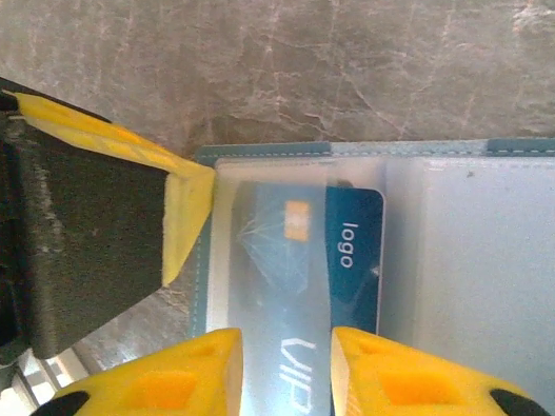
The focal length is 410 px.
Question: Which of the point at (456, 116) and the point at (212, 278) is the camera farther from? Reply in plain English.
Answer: I think the point at (212, 278).

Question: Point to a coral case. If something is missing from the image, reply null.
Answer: null

